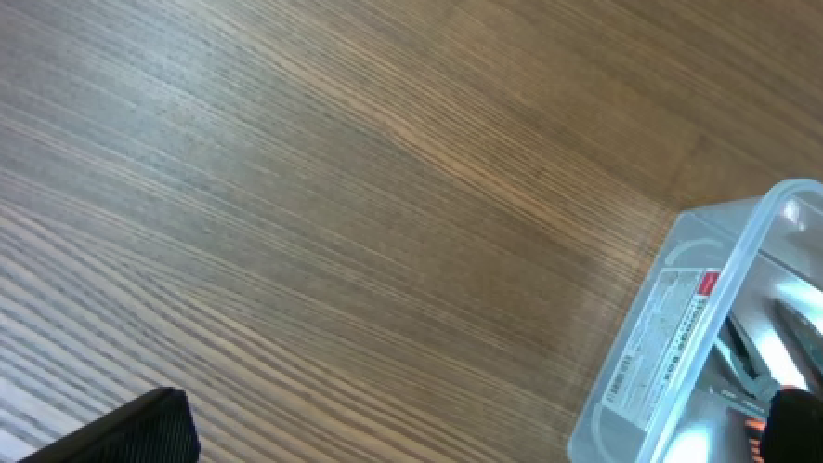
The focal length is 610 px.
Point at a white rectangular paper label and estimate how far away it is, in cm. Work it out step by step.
Location: (682, 287)
Endpoints: (625, 416), (690, 271)
Apparent size = √((690 - 625)² + (416 - 271)²) = 159 px
Physical size ≈ 7.6 cm
Distance from the camera = focal length × physical size / apparent size = 610 × 7.6 / 159 = 29.2 cm
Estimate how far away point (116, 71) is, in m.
0.300
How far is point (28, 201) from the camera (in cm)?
28.9
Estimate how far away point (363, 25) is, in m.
0.328
